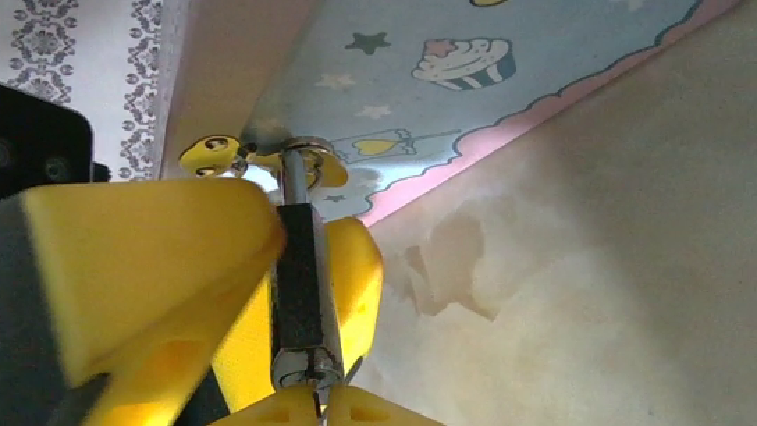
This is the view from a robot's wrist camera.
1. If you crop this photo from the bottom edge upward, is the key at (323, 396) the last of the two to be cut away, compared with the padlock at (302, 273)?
no
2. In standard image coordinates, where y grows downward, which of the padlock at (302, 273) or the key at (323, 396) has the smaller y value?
the padlock
